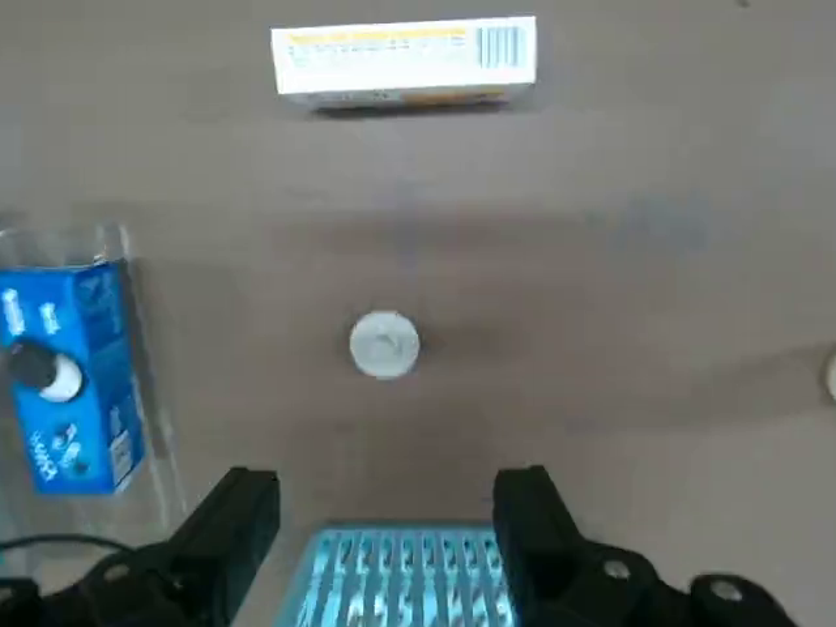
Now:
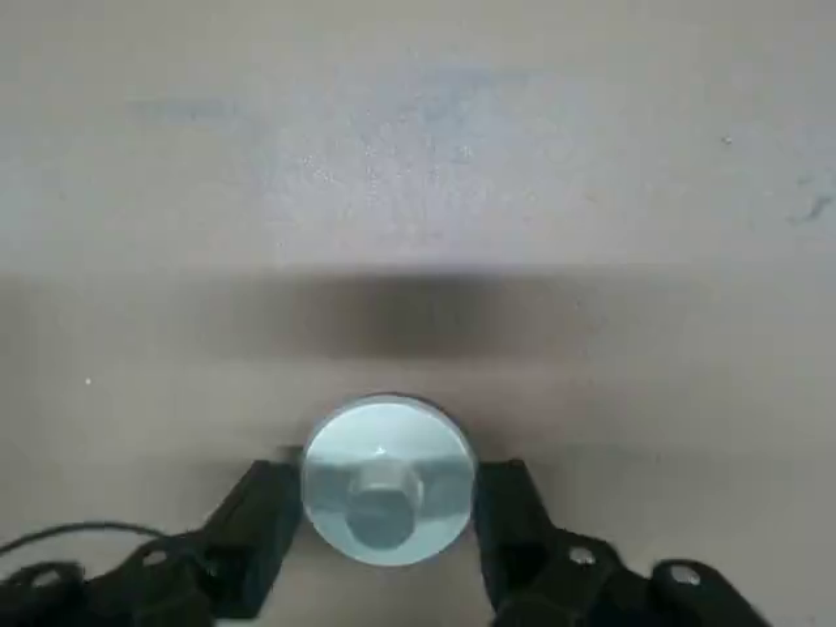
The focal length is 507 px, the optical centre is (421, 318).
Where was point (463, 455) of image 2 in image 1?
[415, 333]
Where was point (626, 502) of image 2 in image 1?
[482, 353]
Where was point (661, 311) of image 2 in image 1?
[493, 277]
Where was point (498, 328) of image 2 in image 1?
[429, 284]
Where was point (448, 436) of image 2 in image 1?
[409, 326]
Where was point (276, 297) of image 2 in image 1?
[340, 272]
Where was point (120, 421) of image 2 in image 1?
[277, 322]
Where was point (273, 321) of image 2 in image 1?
[339, 282]
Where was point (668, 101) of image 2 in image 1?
[494, 195]
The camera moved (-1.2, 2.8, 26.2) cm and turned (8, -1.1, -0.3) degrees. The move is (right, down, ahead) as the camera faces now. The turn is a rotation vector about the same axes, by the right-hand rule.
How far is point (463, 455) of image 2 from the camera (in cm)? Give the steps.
Match in image 1: (415, 333)
Lens distortion: small
Corrected for the turn = (415, 333) rotated by (-8, 1.1, 0.3) degrees = (424, 405)
Parallax in y = 405 - 455 = -50 px
Pixels from centre = 405 - 318 = 87 px
Depth = (focal length * move down - pixels from centre * move ahead) / parallax = (507 * 2.8 - 87 * 26.2) / (-50) = (1419.6 - 2279.4) / (-50) = -859.8 / (-50) = 17.2 cm
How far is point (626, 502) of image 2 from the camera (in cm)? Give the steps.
Match in image 1: (482, 353)
Lens distortion: small
Corrected for the turn = (482, 353) rotated by (-8, 1.1, 0.3) degrees = (493, 426)
Parallax in x = 493 - 626 = -133 px
Pixels from centre = 493 - 421 = 72 px
Depth = (focal length * move right - pixels from centre * move ahead) / parallax = (507 * (-1.2) - 72 * 26.2) / (-133) = (-608.4 - 1886.4) / (-133) = -2494.8 / (-133) = 18.8 cm
